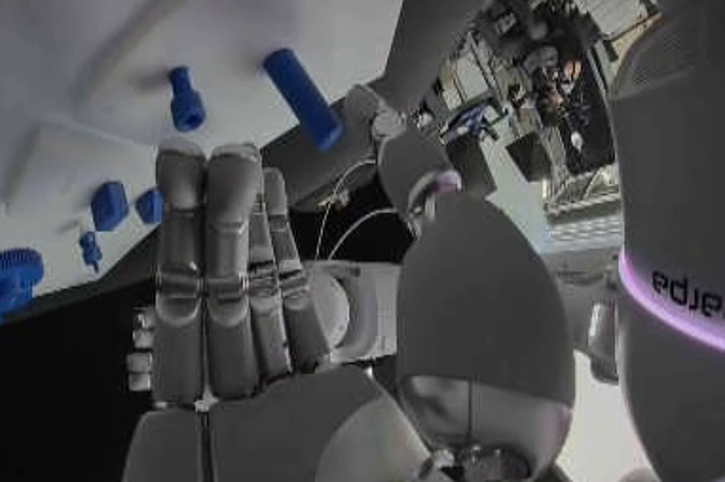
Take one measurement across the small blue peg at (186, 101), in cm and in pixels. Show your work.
True span ≈ 2.3 cm
Edge pixels: (181, 66), (191, 132)
Span in pixels = √((191 - 181)² + (132 - 66)²) = 67 px
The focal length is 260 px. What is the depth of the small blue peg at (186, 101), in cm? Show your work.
Distance from the camera = focal length · true span / span in pixels = 260 · 2.3 / 67 = 8.9 cm
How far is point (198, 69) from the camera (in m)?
0.10
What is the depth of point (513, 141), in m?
2.85
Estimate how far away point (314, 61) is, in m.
0.15
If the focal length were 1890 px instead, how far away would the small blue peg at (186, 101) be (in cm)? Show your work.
Distance from the camera = focal length · true span / span in pixels = 1890 · 2.3 / 67 = 64.9 cm
